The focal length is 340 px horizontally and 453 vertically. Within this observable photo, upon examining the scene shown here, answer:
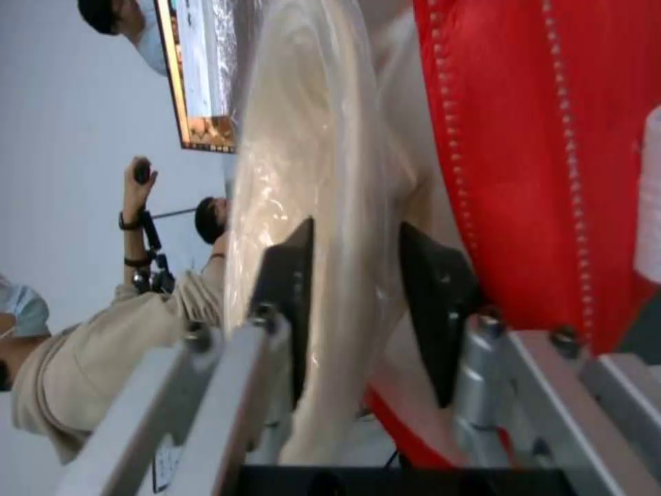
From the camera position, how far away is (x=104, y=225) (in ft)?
9.527

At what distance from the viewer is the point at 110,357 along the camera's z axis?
802 millimetres

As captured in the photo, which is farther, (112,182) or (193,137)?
(112,182)

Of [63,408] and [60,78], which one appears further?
[60,78]

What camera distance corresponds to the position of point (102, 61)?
3.314 m

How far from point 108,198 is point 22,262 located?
722 mm

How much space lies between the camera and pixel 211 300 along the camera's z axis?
2.879 feet

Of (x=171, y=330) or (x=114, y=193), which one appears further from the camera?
(x=114, y=193)

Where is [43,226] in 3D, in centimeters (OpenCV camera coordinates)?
(-242.9, -13.7, 279.0)

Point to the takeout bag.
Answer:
[509,158]

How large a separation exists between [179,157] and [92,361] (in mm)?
2749

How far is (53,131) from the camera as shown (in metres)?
3.018

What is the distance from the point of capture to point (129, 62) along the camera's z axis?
11.104 feet

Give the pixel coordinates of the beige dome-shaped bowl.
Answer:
(310, 173)

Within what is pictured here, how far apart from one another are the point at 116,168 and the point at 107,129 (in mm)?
338

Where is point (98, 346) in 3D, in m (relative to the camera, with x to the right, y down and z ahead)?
(-0.551, 0.176, 0.785)

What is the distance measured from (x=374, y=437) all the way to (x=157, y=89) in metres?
3.231

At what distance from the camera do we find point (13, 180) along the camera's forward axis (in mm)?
2830

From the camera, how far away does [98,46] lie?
3.333m
